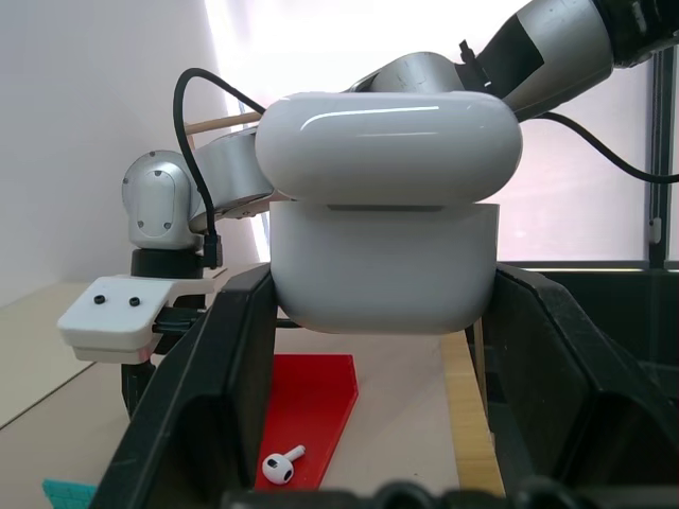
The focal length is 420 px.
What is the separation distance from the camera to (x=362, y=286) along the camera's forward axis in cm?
8.8

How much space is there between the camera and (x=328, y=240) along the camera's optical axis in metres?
0.086

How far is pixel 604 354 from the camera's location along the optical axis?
62 millimetres

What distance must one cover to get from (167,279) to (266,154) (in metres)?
0.247

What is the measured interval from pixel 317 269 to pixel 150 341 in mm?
195

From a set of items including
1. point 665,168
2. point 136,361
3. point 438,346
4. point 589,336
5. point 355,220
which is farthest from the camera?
point 665,168

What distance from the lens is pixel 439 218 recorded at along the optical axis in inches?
3.34

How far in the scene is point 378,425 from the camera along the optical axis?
0.292 metres

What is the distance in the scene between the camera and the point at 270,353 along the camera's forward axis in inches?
3.49

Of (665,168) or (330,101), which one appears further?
(665,168)

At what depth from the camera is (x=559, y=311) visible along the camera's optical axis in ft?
0.226

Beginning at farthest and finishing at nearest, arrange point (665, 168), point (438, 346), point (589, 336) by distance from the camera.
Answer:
point (665, 168)
point (438, 346)
point (589, 336)

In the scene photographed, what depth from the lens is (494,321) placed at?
0.086m

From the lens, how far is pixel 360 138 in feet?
0.240

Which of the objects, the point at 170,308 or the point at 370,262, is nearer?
the point at 370,262

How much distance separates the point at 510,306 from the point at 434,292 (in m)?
0.015

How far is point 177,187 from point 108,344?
0.385ft

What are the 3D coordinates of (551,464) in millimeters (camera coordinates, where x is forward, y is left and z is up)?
(67, -35, -34)

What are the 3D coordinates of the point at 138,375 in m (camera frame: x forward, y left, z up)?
(0.267, 0.128, -0.078)

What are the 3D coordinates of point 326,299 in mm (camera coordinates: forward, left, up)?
(89, 2, -9)

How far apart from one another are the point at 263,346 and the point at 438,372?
0.295 meters

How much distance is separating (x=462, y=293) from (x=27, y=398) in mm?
481

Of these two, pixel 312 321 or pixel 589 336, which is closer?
pixel 589 336
